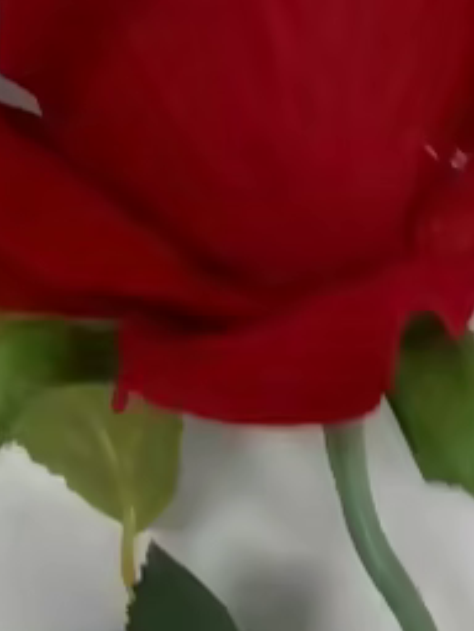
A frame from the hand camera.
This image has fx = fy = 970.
[request] depth from camera for point (114, 570)
[A] 0.257 meters [B] 0.168 meters [C] 0.110 meters [D] 0.072 meters
[reply] B
[request] Find the distance between point (257, 602) and the camera.
[A] 0.103 meters [B] 0.166 meters
[reply] B
[request] How far does point (87, 513) lie from the point of view of this shot?
[A] 0.166 meters [B] 0.354 meters [C] 0.077 meters [D] 0.036 meters
[reply] A
[request] How far off is point (154, 163) from whoever took this picture?
[A] 0.039 meters [B] 0.019 meters [C] 0.082 meters
[reply] C
[request] In this picture, how far from the camera is point (470, 499)?
[A] 0.081 meters [B] 0.153 meters
[reply] B
